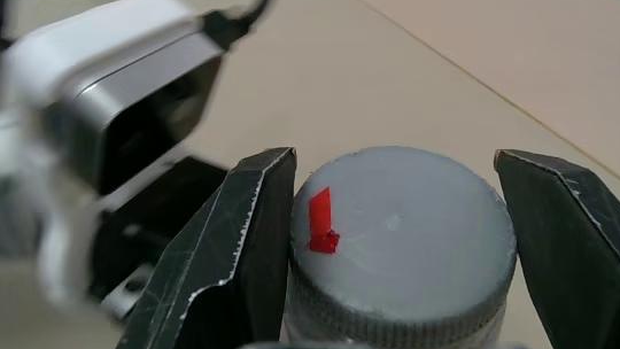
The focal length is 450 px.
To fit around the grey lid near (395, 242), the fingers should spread 1.6 inches.
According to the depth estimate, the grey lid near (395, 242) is 3.3 inches from the camera.
